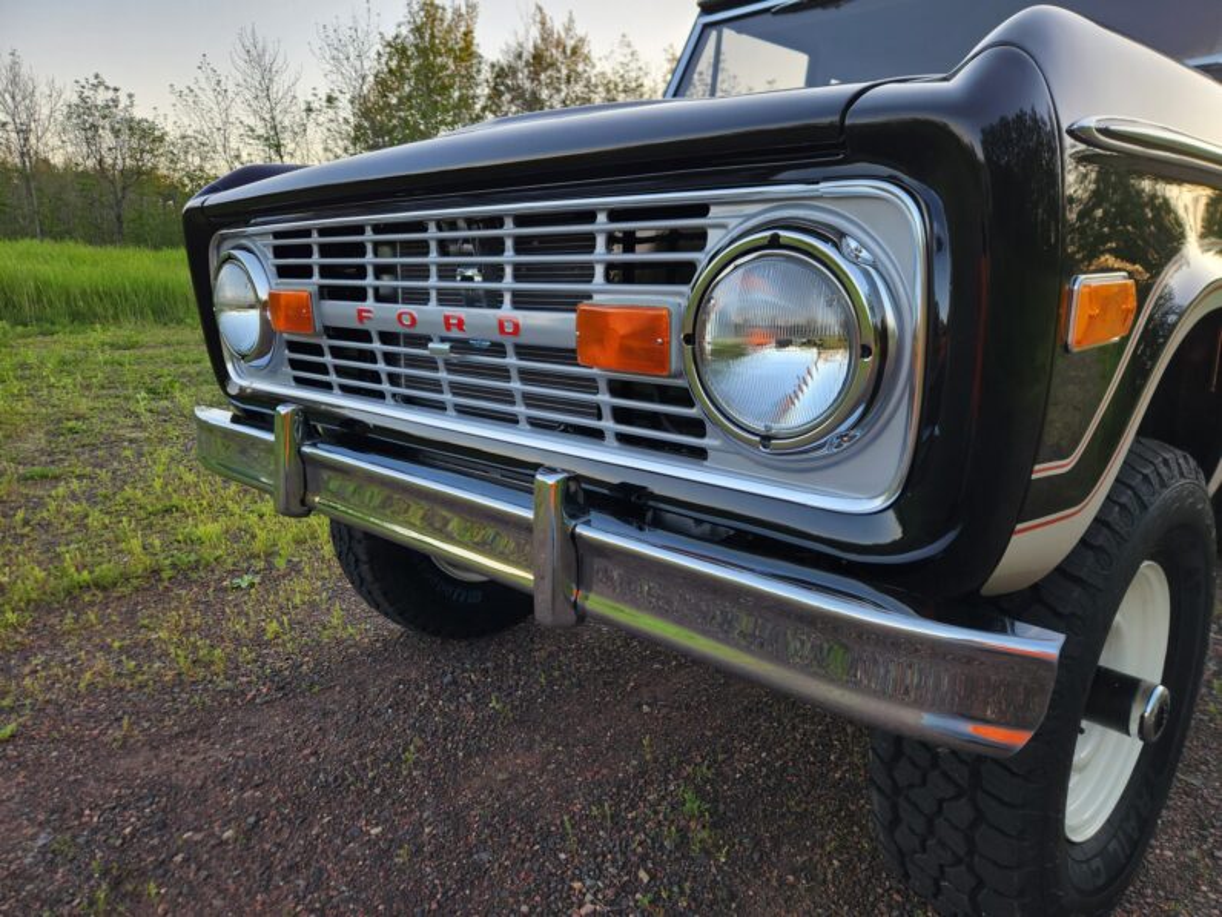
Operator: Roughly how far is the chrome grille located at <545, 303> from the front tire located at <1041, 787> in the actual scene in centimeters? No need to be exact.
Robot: It's about 86 centimetres.
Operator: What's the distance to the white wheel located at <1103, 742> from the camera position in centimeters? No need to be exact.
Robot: Roughly 160 centimetres.
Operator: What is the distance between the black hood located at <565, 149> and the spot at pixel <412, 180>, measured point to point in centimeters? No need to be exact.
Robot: Close to 29 centimetres.
